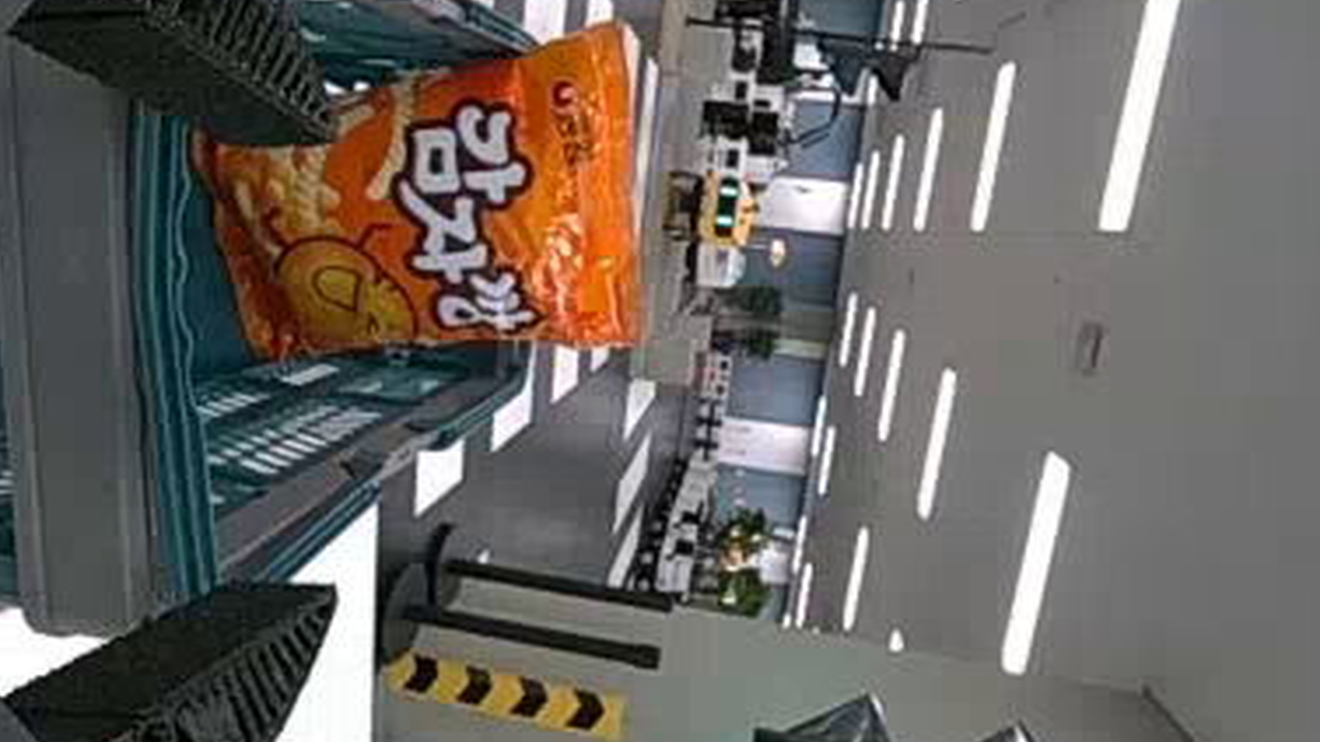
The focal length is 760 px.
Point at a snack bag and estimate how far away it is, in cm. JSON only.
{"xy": [435, 232], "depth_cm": 38.2}
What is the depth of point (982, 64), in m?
6.464
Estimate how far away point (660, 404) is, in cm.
914.4
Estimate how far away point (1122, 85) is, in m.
3.759
